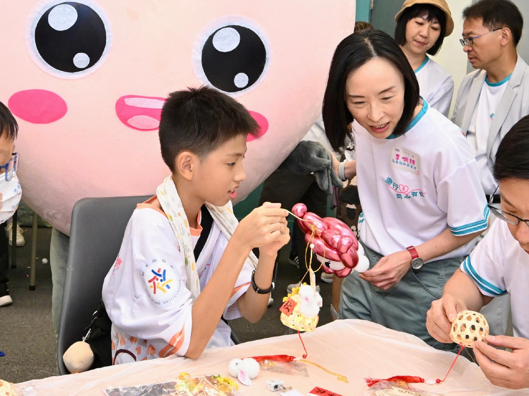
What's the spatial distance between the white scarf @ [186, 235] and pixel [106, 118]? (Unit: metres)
It's about 0.63 m.
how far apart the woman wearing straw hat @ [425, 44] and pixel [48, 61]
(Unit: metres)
Around 1.47 m, point to point.
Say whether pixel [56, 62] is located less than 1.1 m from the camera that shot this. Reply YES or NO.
NO
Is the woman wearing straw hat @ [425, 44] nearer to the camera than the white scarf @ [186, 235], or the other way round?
I'd say the white scarf.
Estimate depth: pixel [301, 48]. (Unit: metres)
2.26 m from the camera.
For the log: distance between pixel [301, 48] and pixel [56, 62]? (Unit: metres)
Roughly 0.60 m in a straight line.
